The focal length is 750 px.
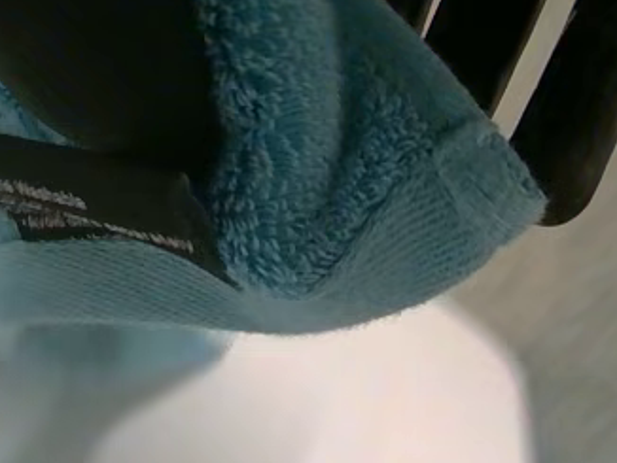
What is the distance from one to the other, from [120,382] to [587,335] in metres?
0.48

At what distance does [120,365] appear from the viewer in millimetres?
371

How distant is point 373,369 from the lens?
522 millimetres

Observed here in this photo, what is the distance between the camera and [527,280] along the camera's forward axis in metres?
0.69

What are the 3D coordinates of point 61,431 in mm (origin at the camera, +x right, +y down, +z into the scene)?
(-104, 84, 318)

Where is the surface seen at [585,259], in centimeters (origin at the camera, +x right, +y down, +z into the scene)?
(25.0, 2.5, 66.9)

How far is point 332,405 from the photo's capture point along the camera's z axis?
1.498 feet

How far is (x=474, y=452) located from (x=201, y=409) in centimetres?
22.9

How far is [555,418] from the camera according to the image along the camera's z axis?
73.0cm

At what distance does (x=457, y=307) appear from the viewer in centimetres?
71.0

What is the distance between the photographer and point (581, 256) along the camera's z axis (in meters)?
0.67

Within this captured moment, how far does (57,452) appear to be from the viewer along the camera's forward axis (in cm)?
31.0

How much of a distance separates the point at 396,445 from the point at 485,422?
0.13m

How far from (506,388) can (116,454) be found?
0.42m
